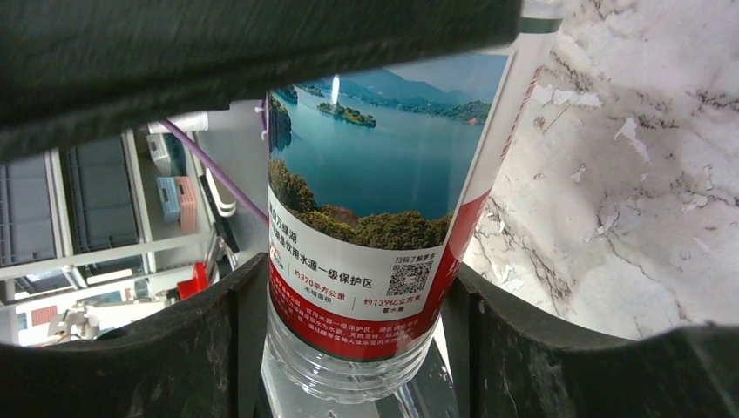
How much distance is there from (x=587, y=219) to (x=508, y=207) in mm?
41

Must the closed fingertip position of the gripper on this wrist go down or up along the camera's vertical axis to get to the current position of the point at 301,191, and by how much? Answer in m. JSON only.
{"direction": "up", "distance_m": 0.023}

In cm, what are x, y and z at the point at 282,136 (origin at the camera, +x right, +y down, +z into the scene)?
(-1.8, -1.5, 7.7)

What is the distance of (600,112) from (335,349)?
0.14 metres

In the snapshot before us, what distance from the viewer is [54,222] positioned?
1.68m

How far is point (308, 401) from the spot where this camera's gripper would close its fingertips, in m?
0.46

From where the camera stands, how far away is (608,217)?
0.16 m

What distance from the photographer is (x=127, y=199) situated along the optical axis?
1.87 m

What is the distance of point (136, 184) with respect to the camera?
6.250 ft

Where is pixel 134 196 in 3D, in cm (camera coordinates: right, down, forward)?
(-119.4, -7.7, 188.2)

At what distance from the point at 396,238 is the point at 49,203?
220.0 centimetres

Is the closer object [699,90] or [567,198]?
[699,90]

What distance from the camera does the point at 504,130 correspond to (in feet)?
0.24

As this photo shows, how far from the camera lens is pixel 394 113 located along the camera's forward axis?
0.214 ft

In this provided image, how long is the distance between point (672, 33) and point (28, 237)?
2.21 metres

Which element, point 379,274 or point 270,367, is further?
point 270,367

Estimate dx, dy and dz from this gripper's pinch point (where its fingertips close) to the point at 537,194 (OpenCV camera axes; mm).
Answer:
(88, -27, 35)

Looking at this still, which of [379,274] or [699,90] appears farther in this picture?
[699,90]

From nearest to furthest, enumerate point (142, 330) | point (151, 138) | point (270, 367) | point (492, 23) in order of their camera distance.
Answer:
1. point (492, 23)
2. point (142, 330)
3. point (270, 367)
4. point (151, 138)

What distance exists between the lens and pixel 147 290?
206.1 cm

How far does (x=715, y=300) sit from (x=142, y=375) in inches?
6.89

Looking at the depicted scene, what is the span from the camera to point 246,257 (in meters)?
0.67

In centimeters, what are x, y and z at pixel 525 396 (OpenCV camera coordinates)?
(2.6, 3.2, 6.4)

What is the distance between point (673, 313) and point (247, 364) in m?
0.16

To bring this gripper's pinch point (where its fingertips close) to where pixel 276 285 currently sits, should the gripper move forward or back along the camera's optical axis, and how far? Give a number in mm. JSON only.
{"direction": "back", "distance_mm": 42}

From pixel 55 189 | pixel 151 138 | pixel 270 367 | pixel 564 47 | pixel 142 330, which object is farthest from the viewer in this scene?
pixel 151 138

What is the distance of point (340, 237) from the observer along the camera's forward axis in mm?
82
